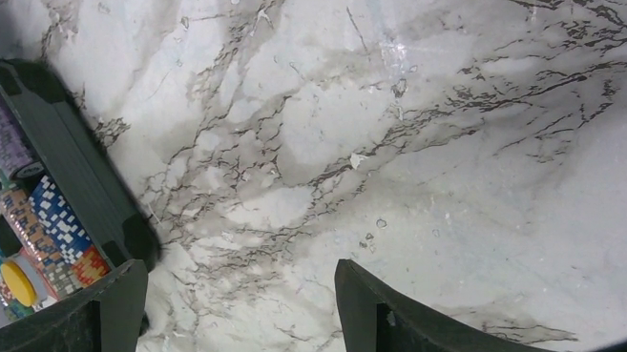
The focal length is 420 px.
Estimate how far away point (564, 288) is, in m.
0.184
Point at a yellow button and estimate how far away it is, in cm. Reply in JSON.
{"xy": [17, 281], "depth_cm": 40.4}
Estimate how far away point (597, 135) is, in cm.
15.5
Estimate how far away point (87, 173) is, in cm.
33.7
